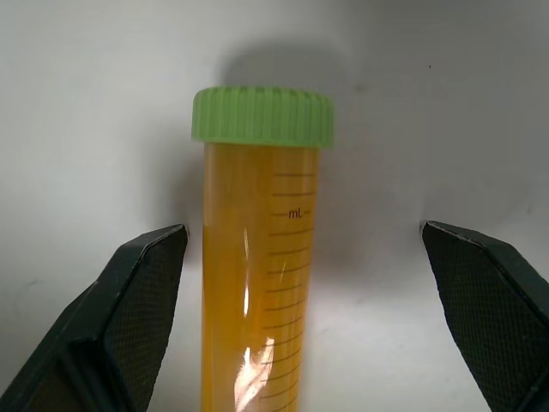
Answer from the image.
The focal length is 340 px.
Report the depth value at the spot at 298,146. 0.07 m
Report the depth value at the spot at 17,298. 0.11 m
If I drew a straight line from the spot at 332,281 to the spot at 371,188, how long would it be? 0.03 m
Which one is closer to the lens, the spot at 226,253 or the spot at 332,281, in this image? The spot at 226,253
Quick one: depth of the spot at 420,175? 0.10 m
Tell me the distance from the viewpoint to the spot at 371,188. 0.10 m
How far off is the spot at 388,311 from whoever took this picture? 0.11 m
